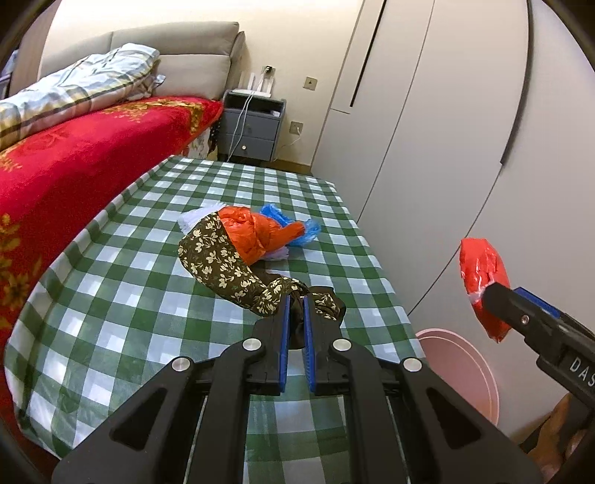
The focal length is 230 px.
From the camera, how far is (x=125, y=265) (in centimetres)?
22.9

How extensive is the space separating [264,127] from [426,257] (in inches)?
40.36

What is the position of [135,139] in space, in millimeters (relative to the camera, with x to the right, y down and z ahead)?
(-337, -216, 351)

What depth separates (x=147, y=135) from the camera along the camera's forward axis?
398 millimetres

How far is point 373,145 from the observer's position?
0.801 meters

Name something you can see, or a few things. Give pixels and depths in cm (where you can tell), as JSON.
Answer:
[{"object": "red blanket", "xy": [74, 160]}, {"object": "red bag", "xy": [480, 276], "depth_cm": 11.8}, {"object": "grey nightstand", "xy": [253, 127], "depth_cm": 110.1}, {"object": "green checked table", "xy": [123, 268], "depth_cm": 22.4}, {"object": "dark floral cloth", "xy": [219, 261], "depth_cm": 12.8}, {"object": "orange plastic bag", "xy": [257, 233], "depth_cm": 26.3}]

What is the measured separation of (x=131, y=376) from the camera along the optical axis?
13.6cm

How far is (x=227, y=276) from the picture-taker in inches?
4.95

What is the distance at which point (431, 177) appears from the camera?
0.508 meters

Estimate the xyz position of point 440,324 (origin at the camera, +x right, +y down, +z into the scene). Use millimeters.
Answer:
(323, 185, 422)

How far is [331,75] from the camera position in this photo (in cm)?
124.6

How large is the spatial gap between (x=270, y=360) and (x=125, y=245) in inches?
11.77

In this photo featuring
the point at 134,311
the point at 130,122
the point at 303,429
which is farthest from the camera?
the point at 130,122

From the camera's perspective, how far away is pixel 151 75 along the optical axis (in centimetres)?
76.8

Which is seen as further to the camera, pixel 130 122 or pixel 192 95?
pixel 192 95

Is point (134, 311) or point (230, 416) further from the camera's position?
point (134, 311)

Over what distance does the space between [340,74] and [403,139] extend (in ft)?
3.265

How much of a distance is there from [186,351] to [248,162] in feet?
4.005
